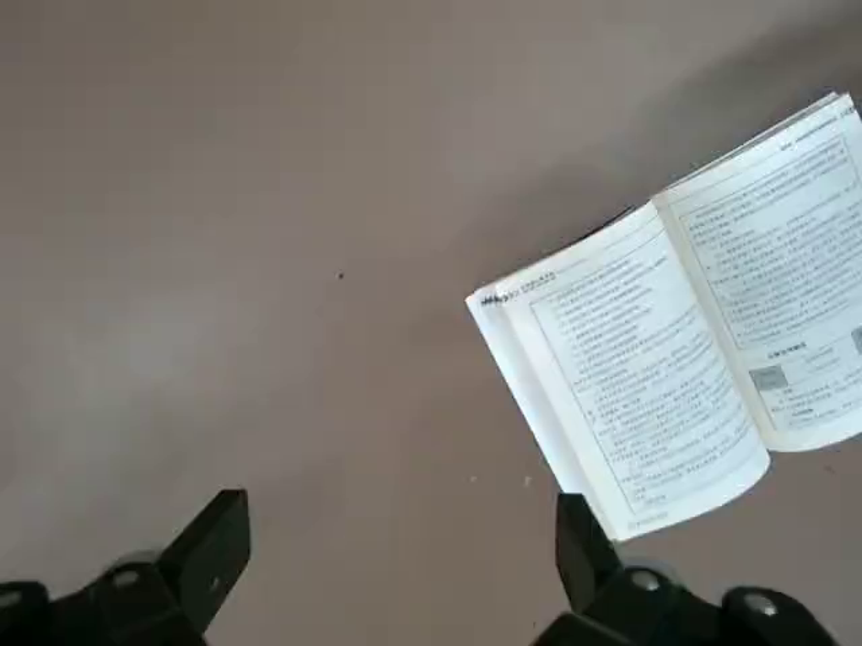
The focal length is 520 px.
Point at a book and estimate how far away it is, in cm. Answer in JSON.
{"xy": [675, 349], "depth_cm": 39.1}
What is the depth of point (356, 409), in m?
0.411
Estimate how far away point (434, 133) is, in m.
0.389
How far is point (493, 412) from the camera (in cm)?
42.3
